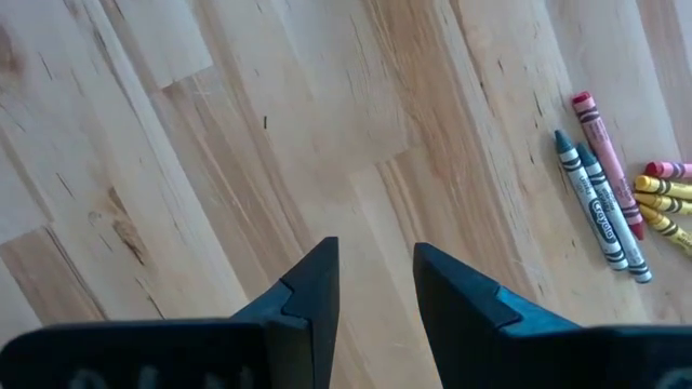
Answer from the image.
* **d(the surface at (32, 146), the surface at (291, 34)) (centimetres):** 17
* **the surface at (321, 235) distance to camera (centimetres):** 21
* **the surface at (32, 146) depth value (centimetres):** 21
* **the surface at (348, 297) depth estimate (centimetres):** 22
